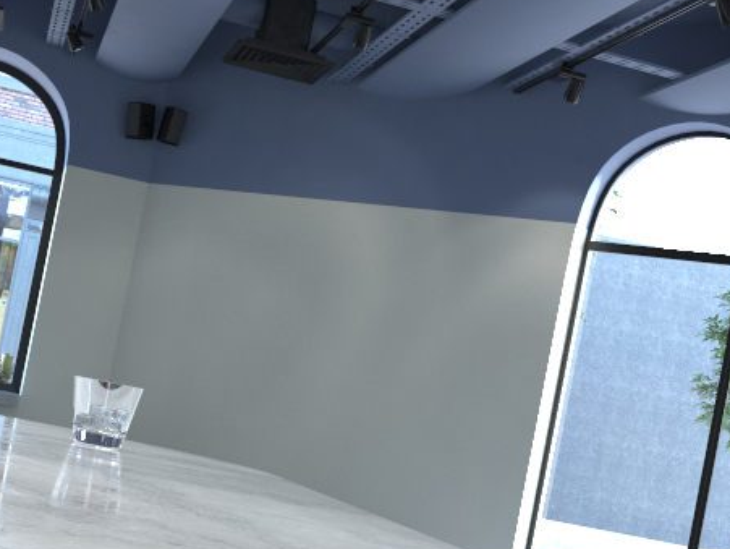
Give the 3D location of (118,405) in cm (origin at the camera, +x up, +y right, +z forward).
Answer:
(-20, -38, 220)

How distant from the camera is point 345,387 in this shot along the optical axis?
9.28m

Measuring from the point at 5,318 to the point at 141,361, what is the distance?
1.20 m

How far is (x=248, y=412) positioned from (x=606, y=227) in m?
2.66

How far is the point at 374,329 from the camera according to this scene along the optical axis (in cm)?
926

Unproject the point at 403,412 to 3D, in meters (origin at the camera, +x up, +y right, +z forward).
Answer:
(-0.87, 0.24, 9.04)

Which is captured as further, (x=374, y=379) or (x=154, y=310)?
(x=154, y=310)

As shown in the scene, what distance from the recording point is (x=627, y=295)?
8703 mm

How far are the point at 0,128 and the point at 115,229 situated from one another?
121 cm

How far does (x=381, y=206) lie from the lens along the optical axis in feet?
30.9

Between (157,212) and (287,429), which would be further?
(157,212)

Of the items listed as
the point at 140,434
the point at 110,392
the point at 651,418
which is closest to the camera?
the point at 110,392

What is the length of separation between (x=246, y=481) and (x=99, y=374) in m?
8.39

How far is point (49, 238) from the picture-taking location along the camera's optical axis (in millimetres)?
10670

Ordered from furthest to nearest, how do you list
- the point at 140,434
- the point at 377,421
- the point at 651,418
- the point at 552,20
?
the point at 140,434, the point at 377,421, the point at 651,418, the point at 552,20

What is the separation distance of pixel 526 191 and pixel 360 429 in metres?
1.83

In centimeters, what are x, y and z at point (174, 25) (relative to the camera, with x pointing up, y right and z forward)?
(149, -115, 870)

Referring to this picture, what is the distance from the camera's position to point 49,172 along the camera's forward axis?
10702 mm

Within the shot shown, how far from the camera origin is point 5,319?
10.6 meters

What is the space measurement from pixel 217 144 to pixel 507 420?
9.84ft

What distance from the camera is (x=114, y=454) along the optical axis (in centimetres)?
209

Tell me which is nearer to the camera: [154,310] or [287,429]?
[287,429]

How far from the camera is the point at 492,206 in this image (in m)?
9.02
